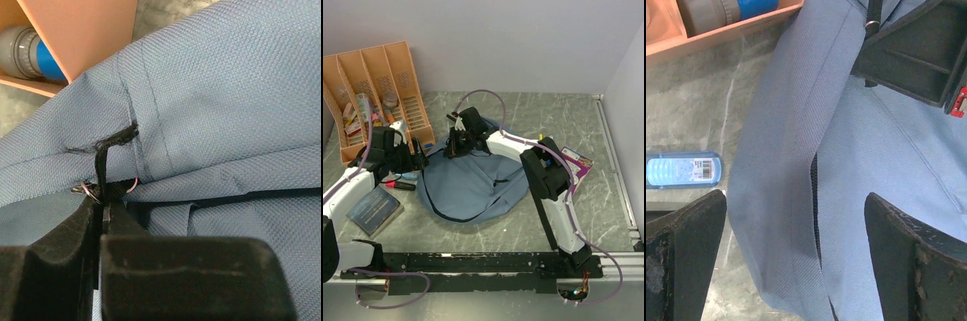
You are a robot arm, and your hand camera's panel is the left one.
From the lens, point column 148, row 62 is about 4.4 inches away.
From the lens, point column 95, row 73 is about 5.0 inches away.
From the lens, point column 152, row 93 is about 4.5 inches away.
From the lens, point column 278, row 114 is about 3.6 inches away.
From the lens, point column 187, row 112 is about 4.3 inches away.
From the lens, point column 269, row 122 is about 3.7 inches away.
